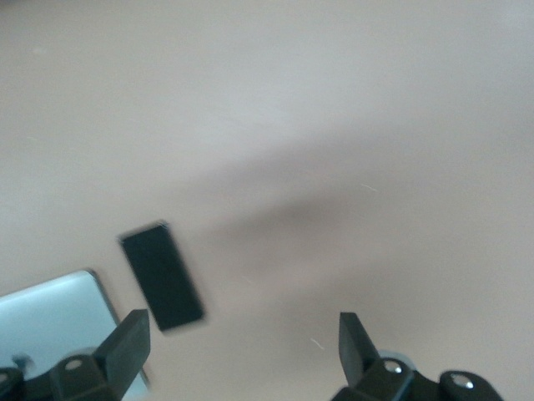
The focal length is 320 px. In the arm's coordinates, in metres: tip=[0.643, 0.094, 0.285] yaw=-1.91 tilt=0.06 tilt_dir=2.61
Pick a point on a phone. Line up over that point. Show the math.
Phone: at (161, 276)
Where the gripper would land: (261, 209)
Offset right in the picture: about -0.145 m
Offset up in the picture: about -0.096 m
Picture right, in the arm's axes = (cos(yaw), sin(yaw)) = (cos(-1.91), sin(-1.91)) = (-0.333, -0.943)
Picture up, in the arm's axes = (-sin(yaw), cos(yaw)) = (0.943, -0.333)
Move = offset right * picture right + offset up * picture up = -0.145 * (-0.333, -0.943) + (-0.096) * (0.943, -0.333) = (-0.042, 0.169) m
Goal = tip + move = (0.643, 0.094) + (-0.042, 0.169) = (0.601, 0.263) m
Distance to move = sqrt((-0.042)^2 + 0.169^2) = 0.174 m
Already lined up (within 0.02 m)? 0.174 >= 0.02, so no
